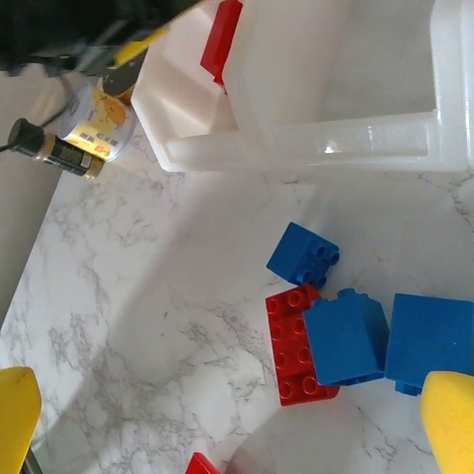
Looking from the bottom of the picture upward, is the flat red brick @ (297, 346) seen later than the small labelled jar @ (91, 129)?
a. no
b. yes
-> a
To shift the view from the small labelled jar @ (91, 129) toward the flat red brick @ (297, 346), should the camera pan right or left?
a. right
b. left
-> a
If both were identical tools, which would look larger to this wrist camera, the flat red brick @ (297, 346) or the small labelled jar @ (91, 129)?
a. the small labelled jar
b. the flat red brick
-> b
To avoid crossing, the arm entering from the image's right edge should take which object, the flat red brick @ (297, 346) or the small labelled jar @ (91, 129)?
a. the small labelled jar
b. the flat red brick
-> b
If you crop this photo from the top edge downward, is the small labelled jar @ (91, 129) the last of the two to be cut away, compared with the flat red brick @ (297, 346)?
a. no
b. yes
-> a
